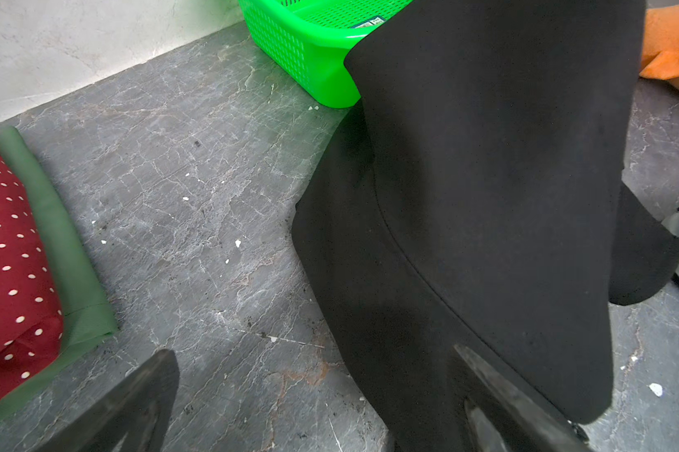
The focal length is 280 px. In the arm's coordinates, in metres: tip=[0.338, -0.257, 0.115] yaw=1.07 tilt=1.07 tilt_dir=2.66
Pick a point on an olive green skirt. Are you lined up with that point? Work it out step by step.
Olive green skirt: at (64, 250)
Going straight down, the gripper lands at: (316, 391)
Offset right in the image ≈ -0.192 m
Offset up in the image ≈ 0.085 m
Image right, in the arm's axes = (cos(yaw), sin(yaw)) = (cos(1.07), sin(1.07)) = (0.480, 0.877)
Image up, in the arm's axes = (-sin(yaw), cos(yaw)) = (-0.877, 0.480)
Move = offset right * image right + offset up * image up = -0.192 * (0.480, 0.877) + 0.085 * (-0.877, 0.480) = (-0.167, -0.128) m
Target = tip + move = (0.338, -0.257) + (-0.167, -0.128) = (0.171, -0.385) m
Length of the move = sqrt((-0.167)^2 + (-0.128)^2) = 0.210 m
Lined up (within 0.02 m)? 0.210 >= 0.02, so no
